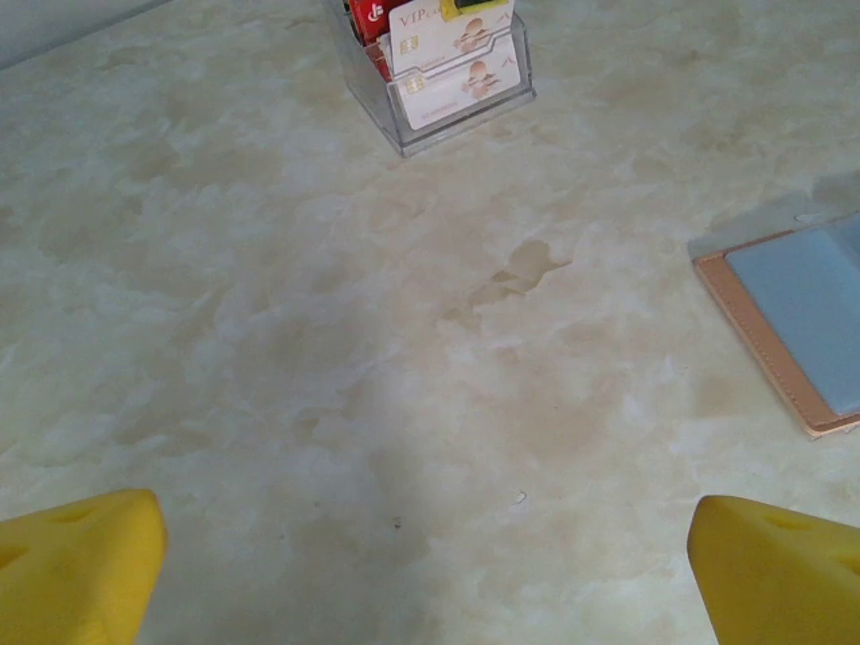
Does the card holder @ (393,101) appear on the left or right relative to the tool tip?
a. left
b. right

a. left

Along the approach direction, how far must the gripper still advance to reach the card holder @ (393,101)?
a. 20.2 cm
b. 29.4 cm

b. 29.4 cm

